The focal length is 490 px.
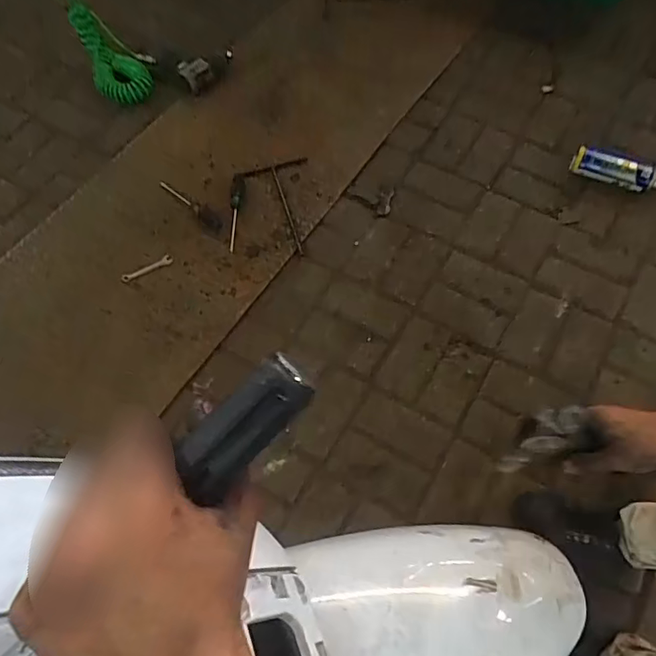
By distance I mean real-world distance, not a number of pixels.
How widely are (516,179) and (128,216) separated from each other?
994 mm

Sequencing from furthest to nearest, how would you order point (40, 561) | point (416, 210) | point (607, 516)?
1. point (416, 210)
2. point (607, 516)
3. point (40, 561)

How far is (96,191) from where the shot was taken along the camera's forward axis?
1.376 metres

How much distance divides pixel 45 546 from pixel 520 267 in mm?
1217

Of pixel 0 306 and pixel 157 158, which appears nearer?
pixel 0 306

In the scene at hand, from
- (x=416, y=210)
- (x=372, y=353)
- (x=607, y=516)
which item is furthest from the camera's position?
(x=416, y=210)

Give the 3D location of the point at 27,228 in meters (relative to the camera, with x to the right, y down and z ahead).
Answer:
(-0.799, -0.261, 1.375)

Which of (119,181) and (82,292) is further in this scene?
(119,181)

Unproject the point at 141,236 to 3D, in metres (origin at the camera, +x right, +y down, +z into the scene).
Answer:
(-0.461, -0.226, 1.268)

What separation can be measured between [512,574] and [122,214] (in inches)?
49.42

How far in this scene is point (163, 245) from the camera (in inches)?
50.16

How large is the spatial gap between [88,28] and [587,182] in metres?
1.444

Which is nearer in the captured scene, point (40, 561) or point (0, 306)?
point (40, 561)

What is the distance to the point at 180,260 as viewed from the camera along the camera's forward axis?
1258 millimetres

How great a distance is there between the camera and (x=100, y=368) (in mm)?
1199

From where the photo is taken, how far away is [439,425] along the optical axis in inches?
41.22

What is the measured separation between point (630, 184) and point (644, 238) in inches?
5.69

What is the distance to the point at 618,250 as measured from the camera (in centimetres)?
117.7

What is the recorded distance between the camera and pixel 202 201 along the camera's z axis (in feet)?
4.468

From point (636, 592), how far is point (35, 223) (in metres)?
1.644

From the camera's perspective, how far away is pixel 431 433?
40.98 inches

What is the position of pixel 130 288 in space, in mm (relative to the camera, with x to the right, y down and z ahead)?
(-472, -92, 1213)

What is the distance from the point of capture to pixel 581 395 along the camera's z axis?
1.077m
